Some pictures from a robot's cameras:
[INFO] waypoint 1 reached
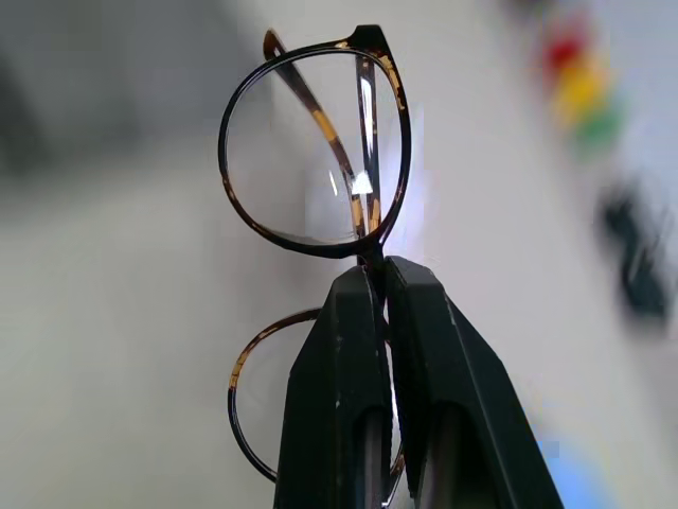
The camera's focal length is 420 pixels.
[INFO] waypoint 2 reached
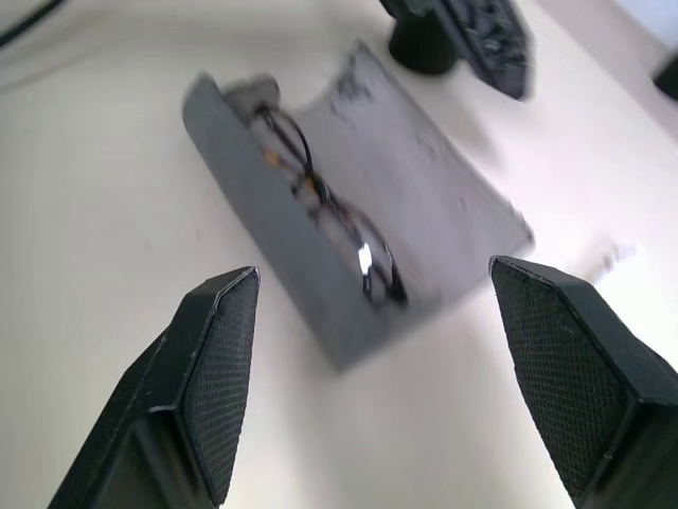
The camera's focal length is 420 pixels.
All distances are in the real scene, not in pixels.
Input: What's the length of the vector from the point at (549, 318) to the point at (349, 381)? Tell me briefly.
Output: ~10.7 cm
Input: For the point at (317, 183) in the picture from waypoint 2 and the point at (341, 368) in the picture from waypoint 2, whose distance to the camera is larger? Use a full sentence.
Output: The point at (317, 183) in the picture from waypoint 2 lies farther out.
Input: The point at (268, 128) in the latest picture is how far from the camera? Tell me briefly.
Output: Around 21.8 cm.
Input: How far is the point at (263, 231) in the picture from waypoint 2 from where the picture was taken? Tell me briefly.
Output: Its depth is about 18.9 cm.
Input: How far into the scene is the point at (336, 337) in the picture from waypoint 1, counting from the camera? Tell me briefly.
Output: It's 6.8 cm away.
